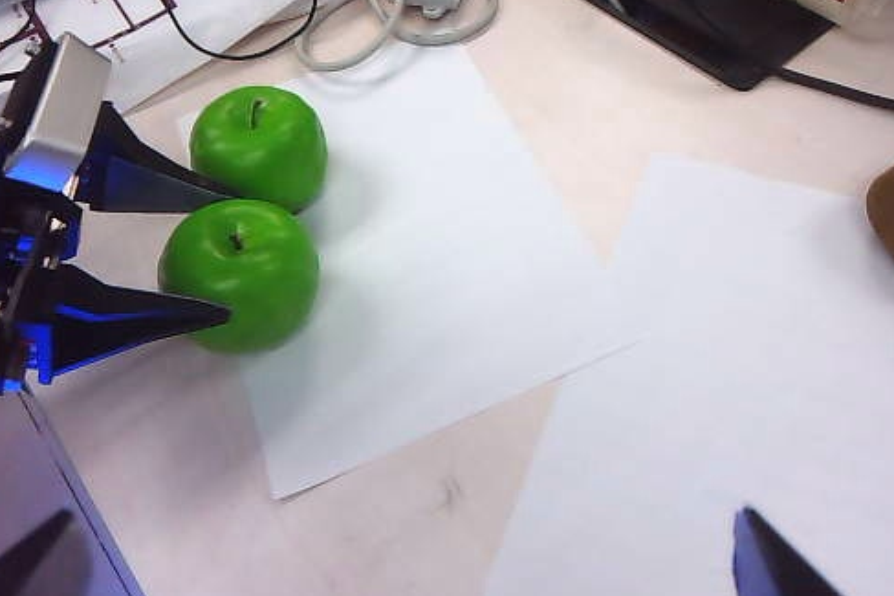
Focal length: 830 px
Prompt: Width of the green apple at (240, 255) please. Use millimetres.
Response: Roughly 63 mm.

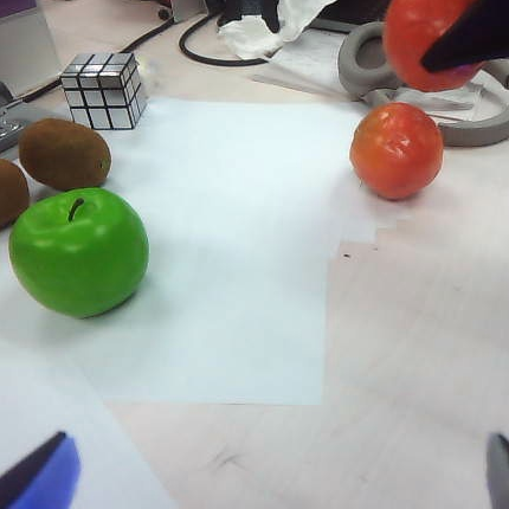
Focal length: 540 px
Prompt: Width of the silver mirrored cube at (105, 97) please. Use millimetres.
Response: Roughly 76 mm.

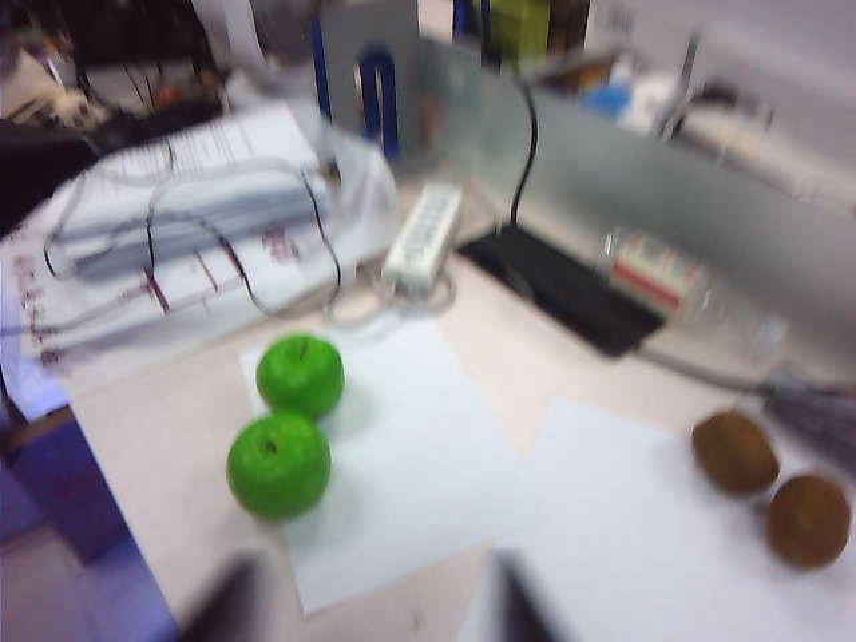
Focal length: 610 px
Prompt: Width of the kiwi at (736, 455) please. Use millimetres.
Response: Roughly 56 mm.

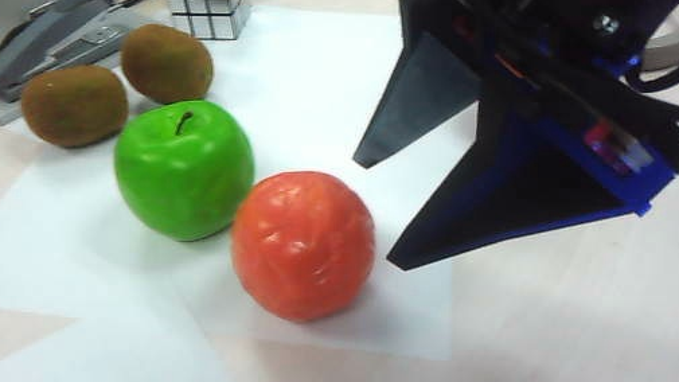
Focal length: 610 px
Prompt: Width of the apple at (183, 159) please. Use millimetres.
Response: Roughly 76 mm.

